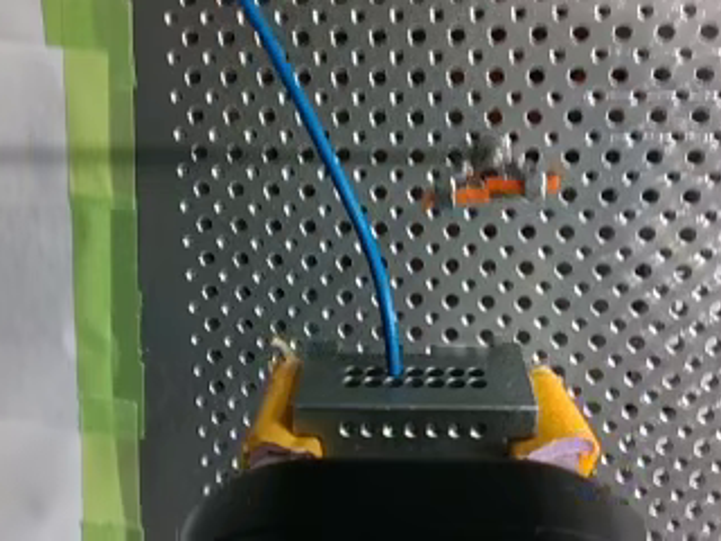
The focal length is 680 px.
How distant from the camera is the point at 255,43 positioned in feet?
1.187

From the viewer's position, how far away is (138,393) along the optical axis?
0.426m

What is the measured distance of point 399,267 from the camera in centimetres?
37.4

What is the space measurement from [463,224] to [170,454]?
0.233 meters

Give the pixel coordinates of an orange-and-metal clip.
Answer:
(496, 183)

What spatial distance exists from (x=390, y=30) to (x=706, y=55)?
0.154 metres

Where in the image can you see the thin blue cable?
[352,201]

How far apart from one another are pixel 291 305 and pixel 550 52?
19.4cm

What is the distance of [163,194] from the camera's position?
39.2 cm

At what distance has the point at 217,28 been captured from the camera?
36.5 cm

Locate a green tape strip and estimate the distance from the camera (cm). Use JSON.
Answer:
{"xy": [95, 226], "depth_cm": 40.5}

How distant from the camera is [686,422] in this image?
362mm

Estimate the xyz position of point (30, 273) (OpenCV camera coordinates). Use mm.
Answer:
(-198, 2, 426)

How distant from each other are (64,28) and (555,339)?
0.316 m

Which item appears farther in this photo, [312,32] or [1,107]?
[1,107]

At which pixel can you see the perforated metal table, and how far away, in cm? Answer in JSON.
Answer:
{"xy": [715, 339], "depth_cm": 35.0}

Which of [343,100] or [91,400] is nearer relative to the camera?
[343,100]

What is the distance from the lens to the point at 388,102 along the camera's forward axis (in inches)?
14.00

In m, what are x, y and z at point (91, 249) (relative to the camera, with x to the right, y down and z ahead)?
(-0.156, -0.012, 0.409)

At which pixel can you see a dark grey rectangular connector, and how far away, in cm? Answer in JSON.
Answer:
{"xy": [411, 393], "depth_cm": 12.4}

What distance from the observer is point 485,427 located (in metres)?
0.121

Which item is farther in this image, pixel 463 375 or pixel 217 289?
pixel 217 289
